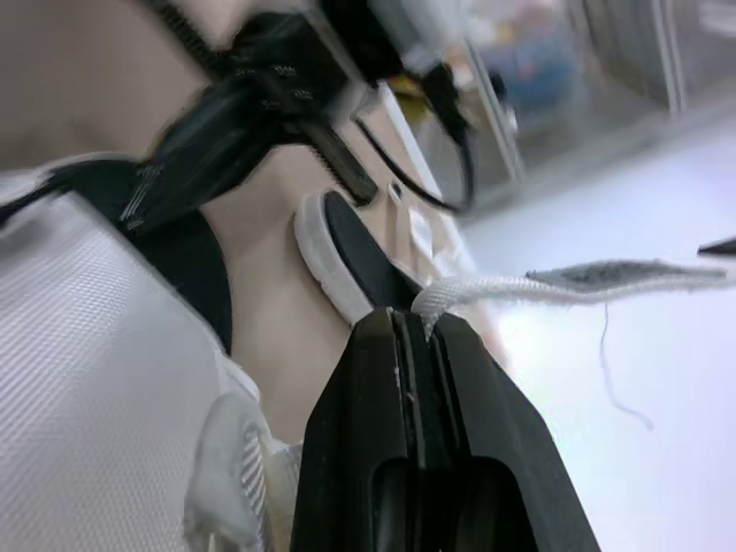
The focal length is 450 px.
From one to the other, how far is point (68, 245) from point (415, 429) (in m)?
0.102

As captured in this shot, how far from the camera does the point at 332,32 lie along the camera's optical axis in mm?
164

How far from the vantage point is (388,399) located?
6.3 cm

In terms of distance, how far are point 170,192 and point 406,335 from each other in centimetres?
10.6

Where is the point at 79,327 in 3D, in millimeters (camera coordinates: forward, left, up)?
(104, 67, -11)

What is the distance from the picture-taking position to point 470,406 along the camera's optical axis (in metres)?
0.062

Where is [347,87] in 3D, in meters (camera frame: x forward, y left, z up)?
(0.173, 0.008, 0.074)

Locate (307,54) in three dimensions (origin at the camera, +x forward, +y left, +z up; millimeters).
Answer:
(166, 23, 84)

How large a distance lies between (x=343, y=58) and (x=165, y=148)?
0.073 m

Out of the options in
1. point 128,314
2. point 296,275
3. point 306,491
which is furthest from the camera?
point 296,275

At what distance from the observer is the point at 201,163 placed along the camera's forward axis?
0.519ft

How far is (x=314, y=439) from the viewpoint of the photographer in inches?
2.48

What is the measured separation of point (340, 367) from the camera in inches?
2.87

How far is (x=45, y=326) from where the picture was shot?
0.097m

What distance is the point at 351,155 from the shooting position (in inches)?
6.97

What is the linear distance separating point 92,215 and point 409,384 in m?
0.107

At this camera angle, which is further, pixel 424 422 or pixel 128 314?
pixel 128 314

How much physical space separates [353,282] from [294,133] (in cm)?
12.8

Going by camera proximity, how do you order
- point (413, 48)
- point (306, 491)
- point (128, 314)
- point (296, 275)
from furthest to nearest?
point (296, 275)
point (413, 48)
point (128, 314)
point (306, 491)

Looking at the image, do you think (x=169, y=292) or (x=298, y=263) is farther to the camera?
(x=298, y=263)

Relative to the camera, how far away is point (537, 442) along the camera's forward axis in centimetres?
6.2

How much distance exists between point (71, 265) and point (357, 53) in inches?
4.69
